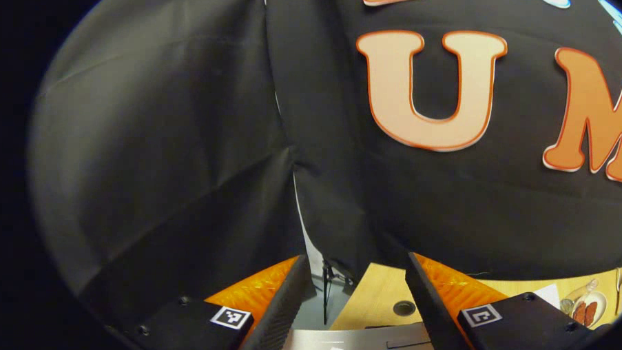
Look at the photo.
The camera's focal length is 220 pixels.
Depth reading at the surface at [370, 313], in mm? Return JSON.
Answer: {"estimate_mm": 430}
What distance is there between the surface at [222, 119] and the surface at [324, 231], in mm? Return JSON.
Answer: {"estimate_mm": 628}
How far into the scene is the surface at [222, 119], counting from the camera, in mm? Return JSON.
Answer: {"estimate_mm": 508}
